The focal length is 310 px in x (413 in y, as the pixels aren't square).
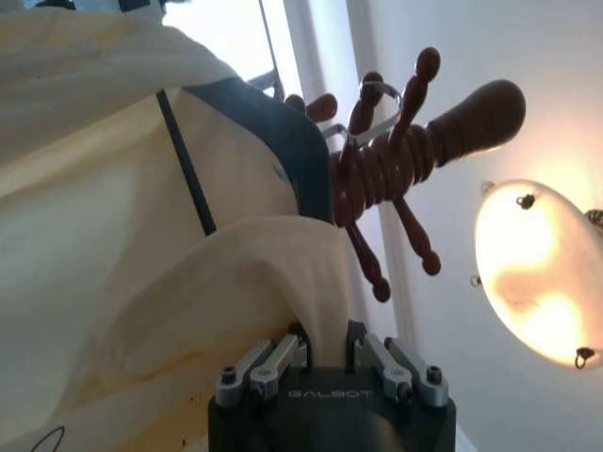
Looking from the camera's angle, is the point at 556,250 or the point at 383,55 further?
the point at 383,55

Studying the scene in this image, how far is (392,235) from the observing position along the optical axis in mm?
3118

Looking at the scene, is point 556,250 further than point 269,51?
No

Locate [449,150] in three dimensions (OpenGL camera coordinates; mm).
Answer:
(234, 101, -494)

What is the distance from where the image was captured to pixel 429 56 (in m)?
0.381

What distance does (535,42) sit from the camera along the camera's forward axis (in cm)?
133.1

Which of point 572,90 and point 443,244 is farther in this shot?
point 443,244

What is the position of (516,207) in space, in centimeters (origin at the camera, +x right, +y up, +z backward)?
(78.7, 7.2, -113.2)

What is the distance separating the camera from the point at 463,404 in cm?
277.3

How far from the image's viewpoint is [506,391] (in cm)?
217.8

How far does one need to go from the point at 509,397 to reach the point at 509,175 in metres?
1.291

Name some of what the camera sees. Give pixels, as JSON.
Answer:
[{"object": "black clothes hanger", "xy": [188, 166]}]

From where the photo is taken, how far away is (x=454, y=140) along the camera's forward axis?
0.493 meters

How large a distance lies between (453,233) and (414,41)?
1039 mm

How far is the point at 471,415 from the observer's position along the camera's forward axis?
8.936ft

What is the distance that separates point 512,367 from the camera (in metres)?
2.057

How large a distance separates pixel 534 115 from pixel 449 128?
128.3 centimetres

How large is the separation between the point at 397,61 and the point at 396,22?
0.204 m
